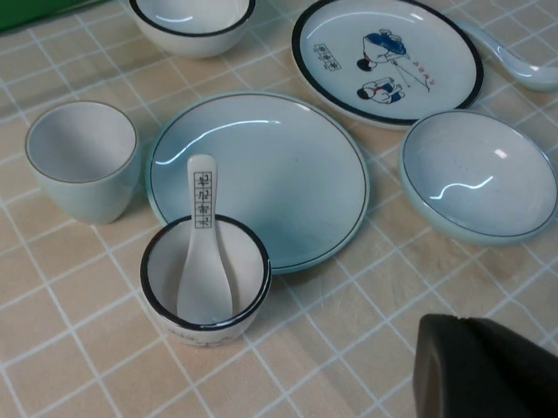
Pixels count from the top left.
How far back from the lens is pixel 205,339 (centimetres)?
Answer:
29.8 centimetres.
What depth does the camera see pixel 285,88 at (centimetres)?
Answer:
50.5 centimetres.
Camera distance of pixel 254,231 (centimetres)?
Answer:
40.7 centimetres.
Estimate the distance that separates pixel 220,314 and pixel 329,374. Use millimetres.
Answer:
89 millimetres.
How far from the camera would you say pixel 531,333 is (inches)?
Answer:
15.6 inches.
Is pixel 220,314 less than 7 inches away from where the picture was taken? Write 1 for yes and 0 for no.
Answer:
0
